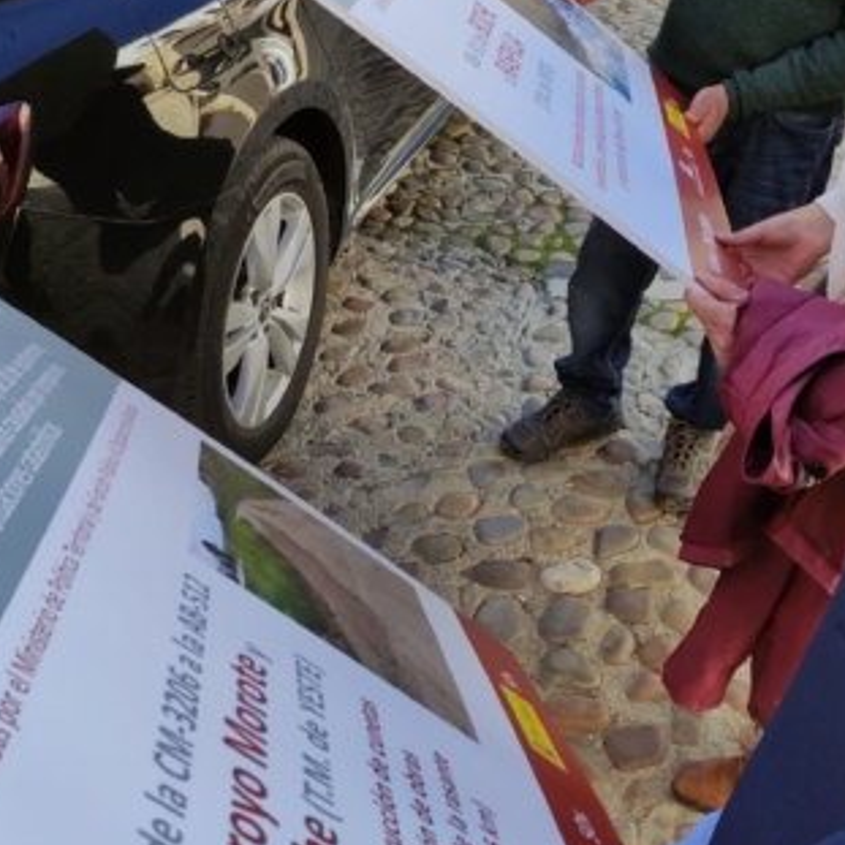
Is the dark trousers near column 626, row 273 out past 20 feet from the camera? Yes or no?
Answer:
No
What distance separates the green jacket sleeve near column 821, row 63 from the camera?
Answer:
11.4 feet
Let me know the depth of the car wheel near column 262, row 300.
Answer:
12.9 feet
